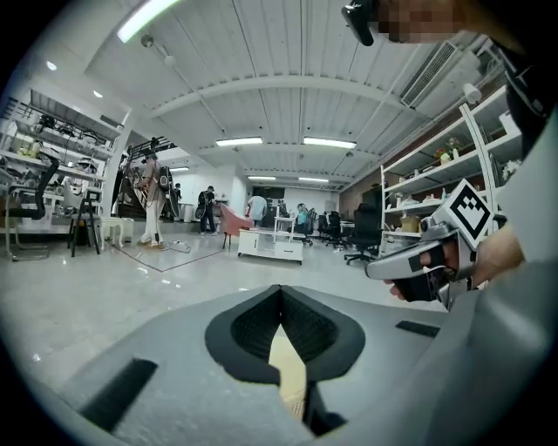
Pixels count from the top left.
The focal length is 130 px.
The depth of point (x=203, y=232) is 4.1 meters.
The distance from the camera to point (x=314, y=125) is 2.6 meters.
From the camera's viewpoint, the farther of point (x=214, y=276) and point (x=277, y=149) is point (x=277, y=149).
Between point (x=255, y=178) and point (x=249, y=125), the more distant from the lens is point (x=255, y=178).
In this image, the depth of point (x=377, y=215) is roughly 2.1 meters.
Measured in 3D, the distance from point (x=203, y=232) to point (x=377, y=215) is 4.8 meters.
